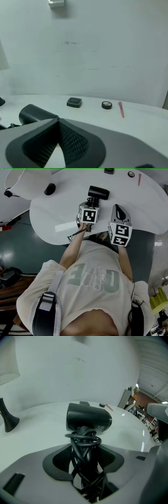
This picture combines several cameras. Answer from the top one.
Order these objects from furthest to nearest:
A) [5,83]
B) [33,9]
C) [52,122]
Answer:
[5,83], [33,9], [52,122]

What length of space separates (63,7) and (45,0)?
12.2 cm

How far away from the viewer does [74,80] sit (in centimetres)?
48.0

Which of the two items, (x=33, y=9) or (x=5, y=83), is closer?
(x=33, y=9)

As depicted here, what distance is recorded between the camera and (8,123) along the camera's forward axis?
0.209m

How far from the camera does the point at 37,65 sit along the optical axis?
1.358ft

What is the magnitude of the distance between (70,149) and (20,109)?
1.160 ft

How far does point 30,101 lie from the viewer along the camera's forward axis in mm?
376

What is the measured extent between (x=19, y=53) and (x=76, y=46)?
0.347 meters

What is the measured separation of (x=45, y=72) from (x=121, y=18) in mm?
574

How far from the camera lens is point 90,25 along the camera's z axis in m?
0.409

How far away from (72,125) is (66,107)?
302mm

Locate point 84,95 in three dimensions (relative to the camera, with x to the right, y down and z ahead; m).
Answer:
(0.004, 0.074, 0.520)

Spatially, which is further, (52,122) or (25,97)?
(25,97)

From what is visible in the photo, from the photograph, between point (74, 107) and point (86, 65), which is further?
point (86, 65)

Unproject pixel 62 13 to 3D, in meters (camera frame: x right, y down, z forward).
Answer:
(-0.092, -0.388, 0.359)

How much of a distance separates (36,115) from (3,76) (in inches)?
18.22

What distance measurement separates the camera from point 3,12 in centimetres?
25.3

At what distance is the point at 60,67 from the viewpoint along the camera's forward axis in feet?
1.459

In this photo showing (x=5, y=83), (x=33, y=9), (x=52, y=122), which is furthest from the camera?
(x=5, y=83)

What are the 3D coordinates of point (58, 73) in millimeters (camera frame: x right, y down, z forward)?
(-144, -59, 451)

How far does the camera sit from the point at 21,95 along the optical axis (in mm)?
414

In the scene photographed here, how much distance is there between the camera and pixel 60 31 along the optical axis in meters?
0.387
